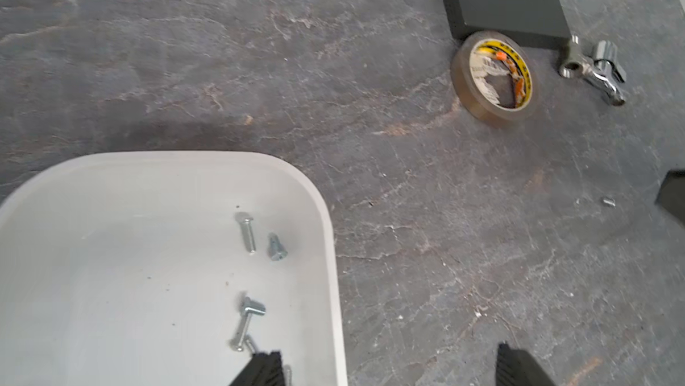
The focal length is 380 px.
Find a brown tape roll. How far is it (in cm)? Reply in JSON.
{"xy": [487, 45], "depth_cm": 41.2}
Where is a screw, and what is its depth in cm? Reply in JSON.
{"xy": [244, 218], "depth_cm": 27.0}
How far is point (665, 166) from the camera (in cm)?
49.0
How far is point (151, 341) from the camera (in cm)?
22.9
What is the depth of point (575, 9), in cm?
53.0
